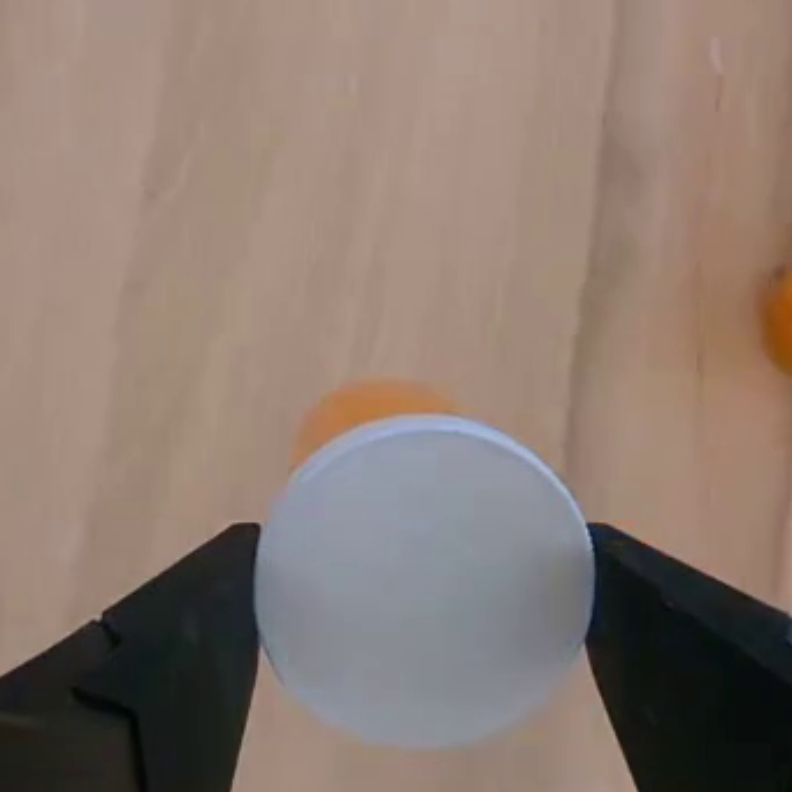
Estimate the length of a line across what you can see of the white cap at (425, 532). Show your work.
Actual size ≈ 4.4 cm
Edges: (425, 416), (425, 746)
Size in the image = 746 - 416 = 330 px
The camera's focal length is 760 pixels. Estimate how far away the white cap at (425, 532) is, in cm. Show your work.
Depth = focal length × actual size / size in the image = 760 × 4.4 / 330 = 10.1 cm
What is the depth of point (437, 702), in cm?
9.7
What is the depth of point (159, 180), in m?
0.260
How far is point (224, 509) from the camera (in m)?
0.248
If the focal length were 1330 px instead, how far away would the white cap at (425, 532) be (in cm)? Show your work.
Depth = focal length × actual size / size in the image = 1330 × 4.4 / 330 = 17.7 cm
